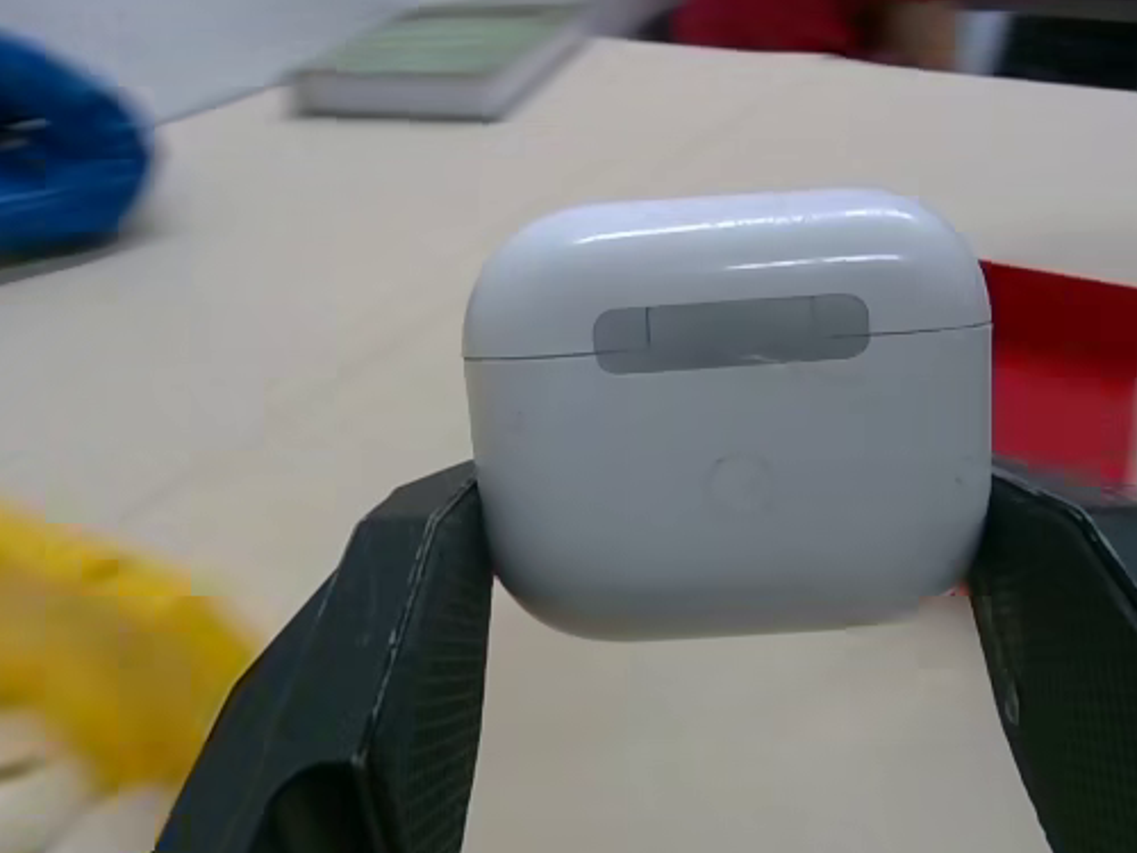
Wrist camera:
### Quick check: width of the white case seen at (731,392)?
5.0 cm

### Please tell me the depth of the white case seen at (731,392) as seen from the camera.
8.5 cm

